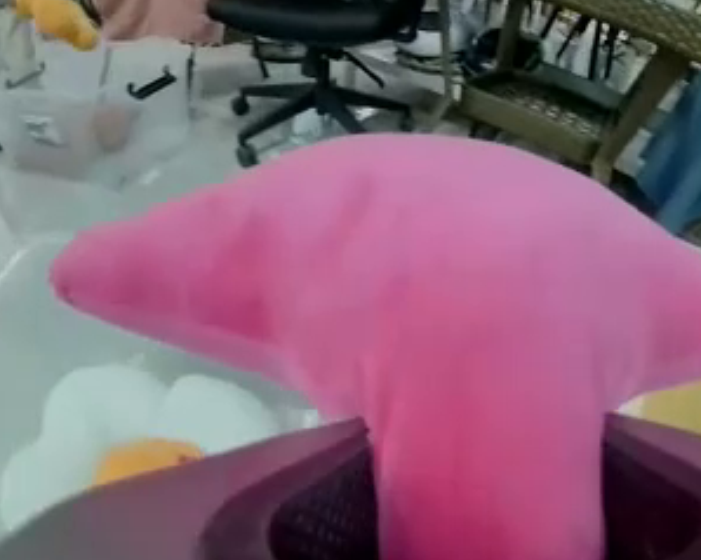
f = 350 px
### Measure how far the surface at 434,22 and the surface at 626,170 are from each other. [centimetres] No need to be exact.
101 centimetres.

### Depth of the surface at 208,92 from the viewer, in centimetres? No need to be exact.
144 centimetres.

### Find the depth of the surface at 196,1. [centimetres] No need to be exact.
100 centimetres.

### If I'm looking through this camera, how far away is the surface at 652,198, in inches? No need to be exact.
24 inches.

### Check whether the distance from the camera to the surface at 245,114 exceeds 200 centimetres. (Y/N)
N.

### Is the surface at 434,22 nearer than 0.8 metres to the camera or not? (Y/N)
N.

